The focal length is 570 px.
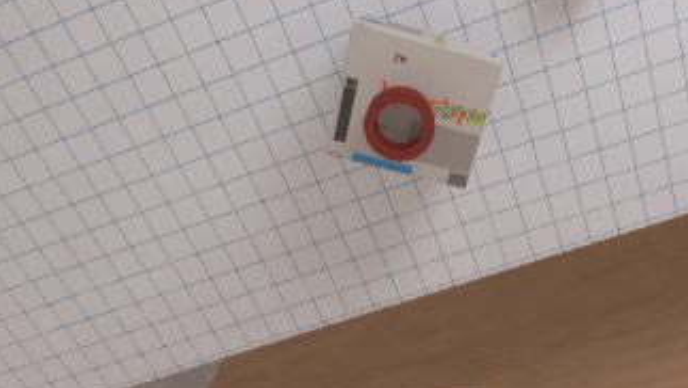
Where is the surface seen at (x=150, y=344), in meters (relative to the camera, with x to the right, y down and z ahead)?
(-0.192, 0.154, 0.608)

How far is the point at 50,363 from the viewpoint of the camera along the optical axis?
63.1cm

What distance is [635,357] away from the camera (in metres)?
0.77

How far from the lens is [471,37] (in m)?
0.46

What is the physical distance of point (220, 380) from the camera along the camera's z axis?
48.76 inches

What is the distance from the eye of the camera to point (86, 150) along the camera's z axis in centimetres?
54.2

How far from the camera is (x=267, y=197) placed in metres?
0.53

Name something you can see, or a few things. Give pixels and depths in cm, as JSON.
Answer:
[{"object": "box", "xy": [422, 71], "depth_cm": 38.5}]

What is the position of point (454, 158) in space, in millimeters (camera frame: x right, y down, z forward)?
(81, -25, 402)

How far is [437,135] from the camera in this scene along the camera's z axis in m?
0.40

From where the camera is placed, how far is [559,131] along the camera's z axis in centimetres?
47.5
